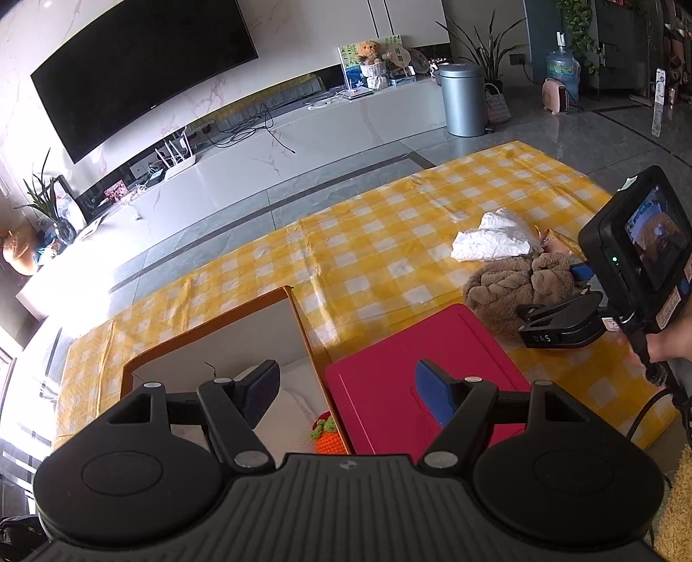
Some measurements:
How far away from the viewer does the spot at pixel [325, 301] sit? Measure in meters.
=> 0.418 meters
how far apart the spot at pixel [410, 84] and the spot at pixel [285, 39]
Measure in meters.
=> 0.719 meters
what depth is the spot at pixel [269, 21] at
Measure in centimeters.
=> 121.0 centimeters
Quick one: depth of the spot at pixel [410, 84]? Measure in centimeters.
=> 145.9 centimeters
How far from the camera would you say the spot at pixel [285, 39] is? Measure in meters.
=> 1.306 meters
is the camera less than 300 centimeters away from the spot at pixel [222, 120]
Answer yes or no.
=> yes
